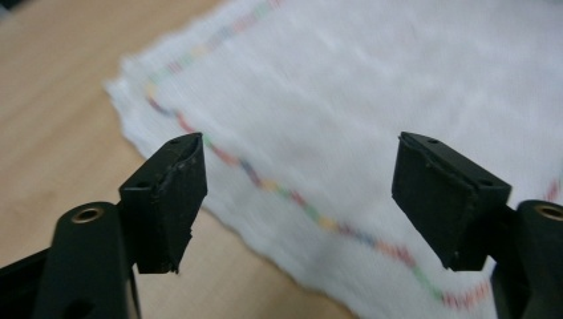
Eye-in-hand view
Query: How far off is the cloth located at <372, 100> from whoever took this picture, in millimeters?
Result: 183
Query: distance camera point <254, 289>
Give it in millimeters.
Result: 138
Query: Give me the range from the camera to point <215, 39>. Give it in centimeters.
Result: 22.0
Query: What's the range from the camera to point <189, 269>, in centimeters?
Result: 14.5
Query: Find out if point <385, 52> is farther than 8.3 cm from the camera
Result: yes
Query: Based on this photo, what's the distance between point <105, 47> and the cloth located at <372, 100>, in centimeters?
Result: 20.7
